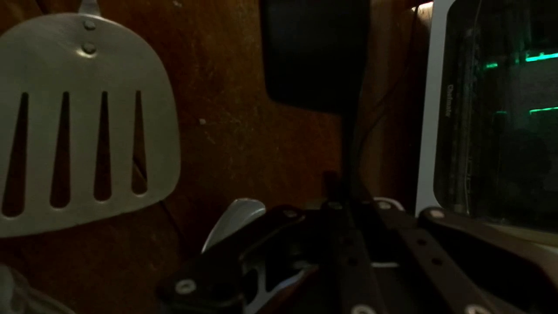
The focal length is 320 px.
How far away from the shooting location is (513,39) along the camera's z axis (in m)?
0.345

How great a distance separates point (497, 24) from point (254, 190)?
1.107 feet

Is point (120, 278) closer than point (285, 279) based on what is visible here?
No

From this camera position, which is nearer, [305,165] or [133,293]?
[133,293]

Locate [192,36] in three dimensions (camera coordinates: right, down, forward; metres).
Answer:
(-0.050, -0.067, 0.178)

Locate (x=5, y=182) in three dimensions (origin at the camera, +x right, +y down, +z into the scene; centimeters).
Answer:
(-9.4, 0.8, 10.9)

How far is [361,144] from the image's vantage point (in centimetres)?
32.1

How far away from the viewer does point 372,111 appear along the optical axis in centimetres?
33.7

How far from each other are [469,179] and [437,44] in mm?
162

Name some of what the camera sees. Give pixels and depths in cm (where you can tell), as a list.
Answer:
- black spatula [316, 52]
- slotted spatula [87, 122]: 12.6 cm

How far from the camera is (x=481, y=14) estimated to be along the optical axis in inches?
14.25

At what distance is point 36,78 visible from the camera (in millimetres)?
119

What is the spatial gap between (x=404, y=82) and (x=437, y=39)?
60mm

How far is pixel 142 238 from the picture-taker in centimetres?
16.2

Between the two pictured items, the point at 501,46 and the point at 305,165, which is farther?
the point at 501,46

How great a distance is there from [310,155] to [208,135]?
0.099m

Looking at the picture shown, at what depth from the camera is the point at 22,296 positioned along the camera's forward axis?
4.03 inches

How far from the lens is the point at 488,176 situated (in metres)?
0.338
